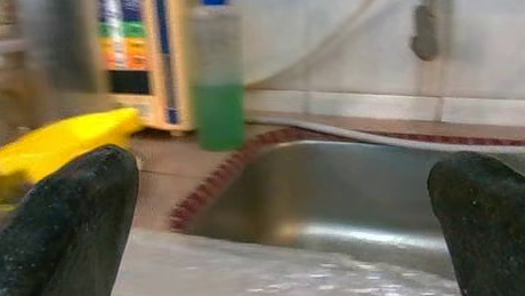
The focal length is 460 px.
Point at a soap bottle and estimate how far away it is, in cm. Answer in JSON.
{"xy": [216, 25], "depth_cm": 51.1}
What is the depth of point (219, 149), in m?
0.556
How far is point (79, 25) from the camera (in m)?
0.535
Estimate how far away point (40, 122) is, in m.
0.557
